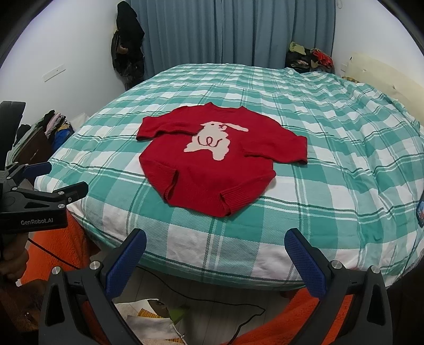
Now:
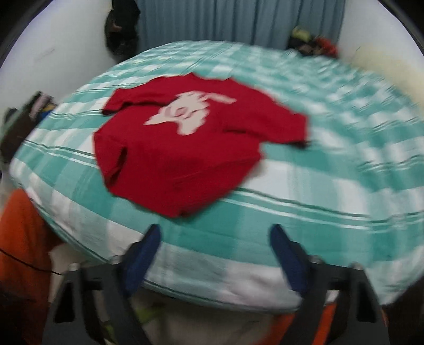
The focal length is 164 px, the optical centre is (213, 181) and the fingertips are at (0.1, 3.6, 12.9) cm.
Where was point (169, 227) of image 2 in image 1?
[217, 224]
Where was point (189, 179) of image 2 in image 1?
[229, 192]
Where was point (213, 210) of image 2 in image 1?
[246, 211]
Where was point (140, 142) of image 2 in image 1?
[187, 167]
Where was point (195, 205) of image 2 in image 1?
[235, 208]
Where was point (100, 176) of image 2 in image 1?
[154, 191]
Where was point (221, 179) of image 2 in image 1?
[251, 191]
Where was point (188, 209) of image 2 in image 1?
[230, 211]
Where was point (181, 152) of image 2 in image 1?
[220, 173]
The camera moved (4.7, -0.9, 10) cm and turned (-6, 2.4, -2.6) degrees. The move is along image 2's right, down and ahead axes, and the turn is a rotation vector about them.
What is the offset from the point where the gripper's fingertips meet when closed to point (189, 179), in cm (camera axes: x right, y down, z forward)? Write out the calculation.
Match in image 1: (229, 192)
Lens distortion: small
With the camera's turn undone = (229, 192) rotated by (6, -2.4, 2.6) degrees = (222, 175)
Disparity in x = 222 − 189 = 33 px
Pixels from centre = 222 − 213 = 9 px
Depth = (focal length × move right − pixels from centre × move ahead) / disparity = (164 × 4.7 − 9 × 10) / 33 = (770.8 − 90) / 33 = 680.8 / 33 = 20.6 cm
Right of the camera = (x − centre x) × depth / focal length = (189 − 213) × 20.6 / 164 = -3.0 cm
Down from the camera = (y − centre y) × depth / focal length = (179 − 181) × 20.6 / 164 = -0.3 cm
From the fingertips = (right, down, depth) − fingertips = (-3.0, -0.3, 20.6) − (0.1, 3.6, 12.9) = (-3.1, -3.9, 7.7) cm
Between the fingers? no
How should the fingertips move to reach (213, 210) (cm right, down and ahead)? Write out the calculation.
Match in image 1: (246, 211)
Lens distortion: small
With the camera's turn undone = (246, 211) rotated by (6, -2.4, 2.6) degrees = (238, 195)
Disparity in x = 238 − 213 = 25 px
Pixels from centre = 238 − 213 = 25 px
Depth = (focal length × move right − pixels from centre × move ahead) / disparity = (164 × 4.7 − 25 × 10) / 25 = (770.8 − 250) / 25 = 520.8 / 25 = 20.8 cm
Right of the camera = (x − centre x) × depth / focal length = (213 − 213) × 20.8 / 164 = 0.0 cm
Down from the camera = (y − centre y) × depth / focal length = (210 − 181) × 20.8 / 164 = 3.7 cm
From the fingertips = (right, down, depth) − fingertips = (0.0, 3.7, 20.8) − (0.1, 3.6, 12.9) = (-0.1, 0.1, 7.9) cm
Between the fingers? no
